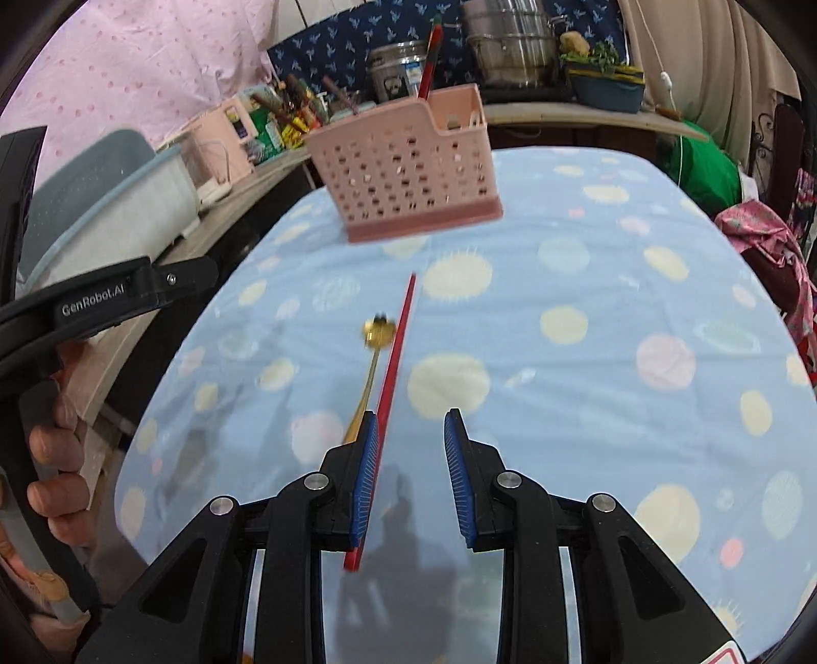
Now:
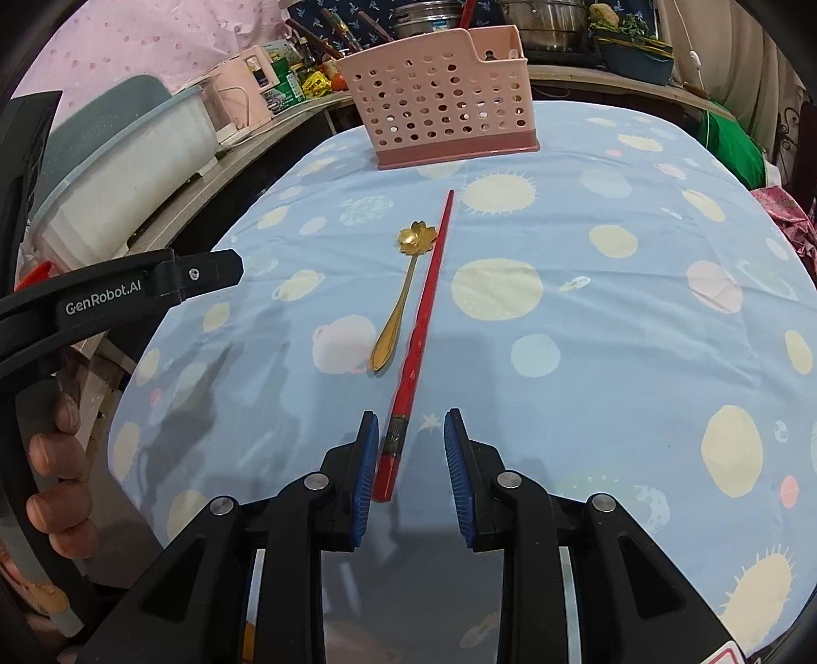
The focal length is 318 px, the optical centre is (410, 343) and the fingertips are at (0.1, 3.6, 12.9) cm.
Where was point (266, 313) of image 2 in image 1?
[250, 400]
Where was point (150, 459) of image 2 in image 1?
[158, 524]
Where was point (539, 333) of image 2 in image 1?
[483, 431]
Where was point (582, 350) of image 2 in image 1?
[520, 446]
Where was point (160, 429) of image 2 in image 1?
[164, 498]
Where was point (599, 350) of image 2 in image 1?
[536, 444]
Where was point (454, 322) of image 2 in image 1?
[409, 420]
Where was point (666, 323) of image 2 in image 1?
[607, 411]
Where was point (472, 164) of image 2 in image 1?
[434, 240]
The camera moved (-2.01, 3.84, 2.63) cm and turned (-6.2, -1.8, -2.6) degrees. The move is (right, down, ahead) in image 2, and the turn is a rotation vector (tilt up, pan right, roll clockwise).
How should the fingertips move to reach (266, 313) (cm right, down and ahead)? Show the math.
Match in image 1: (250, 400)
Lens distortion: too large to triangulate
Depth by eye ≈ 22.3 cm
Right of the camera ≈ -10.9 cm
Down from the camera ≈ -2.2 cm
Offset = (right, down, depth) - fingertips = (-10.9, -2.2, 22.3) - (0.1, 3.6, 12.9) = (-11.0, -5.8, 9.4) cm
Is that point where the fingertips would close? no
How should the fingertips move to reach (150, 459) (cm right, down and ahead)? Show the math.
Match in image 1: (158, 524)
Lens distortion: too large to triangulate
Depth by eye ≈ 17.3 cm
Right of the camera ≈ -20.4 cm
Down from the camera ≈ 9.1 cm
Offset = (right, down, depth) - fingertips = (-20.4, 9.1, 17.3) - (0.1, 3.6, 12.9) = (-20.5, 5.5, 4.4) cm
Is that point where the fingertips would close? no
